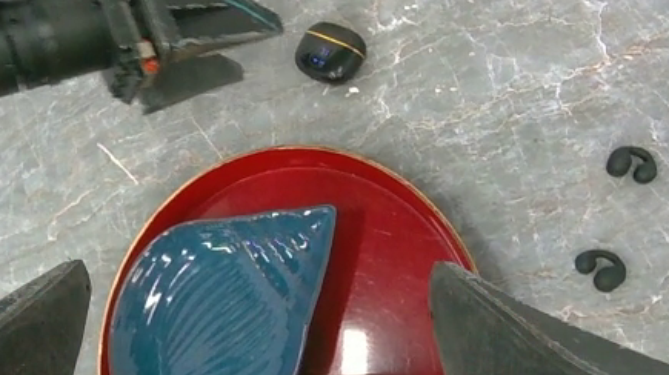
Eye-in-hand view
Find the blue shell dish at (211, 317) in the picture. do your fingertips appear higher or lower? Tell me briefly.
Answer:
In the picture, the fingertips appear higher than the blue shell dish at (211, 317).
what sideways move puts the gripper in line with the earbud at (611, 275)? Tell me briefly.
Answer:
Estimate: 20.3 cm right.
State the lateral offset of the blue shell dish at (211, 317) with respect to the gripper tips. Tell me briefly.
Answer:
Probably 3.6 cm left.
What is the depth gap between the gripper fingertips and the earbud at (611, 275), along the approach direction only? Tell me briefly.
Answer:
10.4 cm more.
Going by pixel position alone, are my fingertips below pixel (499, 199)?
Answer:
Yes.
